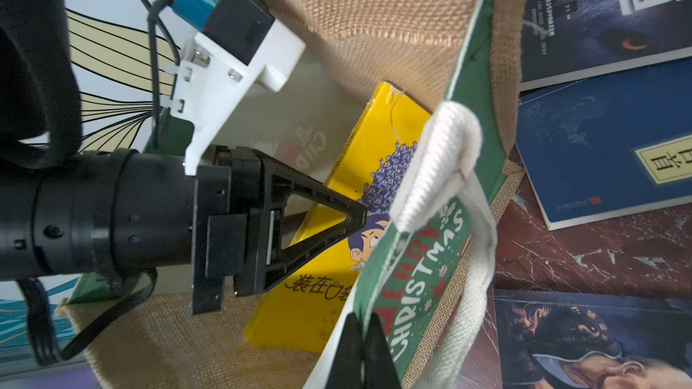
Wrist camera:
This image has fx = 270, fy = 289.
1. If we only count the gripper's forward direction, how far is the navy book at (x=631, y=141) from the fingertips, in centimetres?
About 15.1 cm.
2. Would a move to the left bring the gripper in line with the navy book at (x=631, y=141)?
no
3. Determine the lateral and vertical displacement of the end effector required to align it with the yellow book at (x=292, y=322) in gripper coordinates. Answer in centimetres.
The in-plane displacement from the gripper axis to the yellow book at (x=292, y=322) amounts to 5.5 cm to the left and 10.2 cm down.
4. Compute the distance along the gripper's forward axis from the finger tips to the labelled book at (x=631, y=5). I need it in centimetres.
22.5 cm.
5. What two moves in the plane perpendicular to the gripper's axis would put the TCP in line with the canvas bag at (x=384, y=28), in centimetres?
In the end effector's frame, pointing the fingers straight at the canvas bag at (x=384, y=28) calls for a shift of 0.9 cm to the right and 8.9 cm up.
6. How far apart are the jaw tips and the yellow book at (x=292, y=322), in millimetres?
The fingertips are 138 mm from the yellow book at (x=292, y=322).
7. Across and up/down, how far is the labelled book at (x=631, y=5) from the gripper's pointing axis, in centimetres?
The alignment correction needed for the labelled book at (x=631, y=5) in the gripper frame is 24.9 cm to the right and 10.9 cm up.
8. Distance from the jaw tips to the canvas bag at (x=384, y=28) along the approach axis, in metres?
Still 0.071 m.
